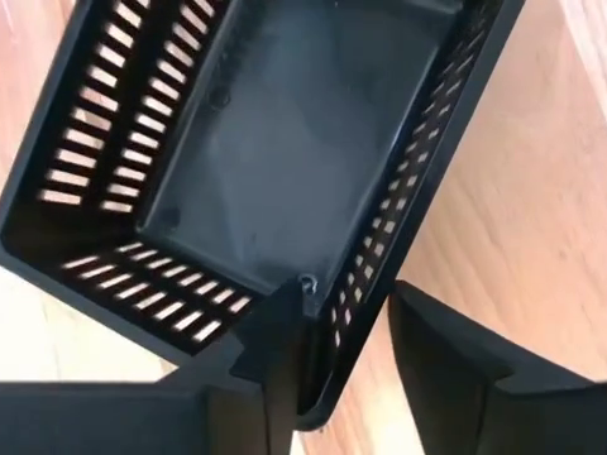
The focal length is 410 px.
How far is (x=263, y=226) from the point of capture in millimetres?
167

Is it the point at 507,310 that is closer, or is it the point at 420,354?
the point at 420,354

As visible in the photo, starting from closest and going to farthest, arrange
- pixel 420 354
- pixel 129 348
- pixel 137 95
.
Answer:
pixel 420 354 < pixel 137 95 < pixel 129 348

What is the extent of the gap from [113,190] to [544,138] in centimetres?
16.4

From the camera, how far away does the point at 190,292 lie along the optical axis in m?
0.150

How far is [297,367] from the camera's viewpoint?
97mm

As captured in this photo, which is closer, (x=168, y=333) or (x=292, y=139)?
(x=168, y=333)

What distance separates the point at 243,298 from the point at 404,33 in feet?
0.394

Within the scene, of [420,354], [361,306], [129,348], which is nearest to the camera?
[420,354]

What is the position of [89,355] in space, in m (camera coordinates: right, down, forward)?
(-0.095, 0.057, 0.180)

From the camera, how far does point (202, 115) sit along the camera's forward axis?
173 millimetres

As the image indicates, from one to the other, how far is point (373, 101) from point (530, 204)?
0.070 metres

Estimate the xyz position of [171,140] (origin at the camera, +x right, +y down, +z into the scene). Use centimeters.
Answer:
(-5.5, -3.6, 17.2)

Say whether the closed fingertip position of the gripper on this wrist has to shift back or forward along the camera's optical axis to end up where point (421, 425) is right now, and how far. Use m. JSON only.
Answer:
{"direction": "back", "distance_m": 0.026}

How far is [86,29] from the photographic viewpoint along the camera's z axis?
0.413ft

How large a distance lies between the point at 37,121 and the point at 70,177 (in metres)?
0.026

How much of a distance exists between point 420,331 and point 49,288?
0.364 ft

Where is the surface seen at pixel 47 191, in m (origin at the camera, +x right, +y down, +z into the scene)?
(-0.087, -0.012, 0.138)

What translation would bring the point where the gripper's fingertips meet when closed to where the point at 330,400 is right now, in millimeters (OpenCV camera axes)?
(-3, 28, 4)

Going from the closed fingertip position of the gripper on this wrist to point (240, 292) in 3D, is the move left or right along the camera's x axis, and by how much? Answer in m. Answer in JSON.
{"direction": "left", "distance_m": 0.035}

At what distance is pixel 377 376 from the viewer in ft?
0.521

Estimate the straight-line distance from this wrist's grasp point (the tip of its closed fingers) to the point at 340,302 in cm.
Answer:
3.8

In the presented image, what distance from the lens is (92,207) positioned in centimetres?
15.2

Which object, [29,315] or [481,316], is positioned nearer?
[481,316]

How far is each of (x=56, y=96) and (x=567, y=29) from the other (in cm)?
17.9

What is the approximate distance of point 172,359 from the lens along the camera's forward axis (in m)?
0.118

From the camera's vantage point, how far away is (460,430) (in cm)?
6.6
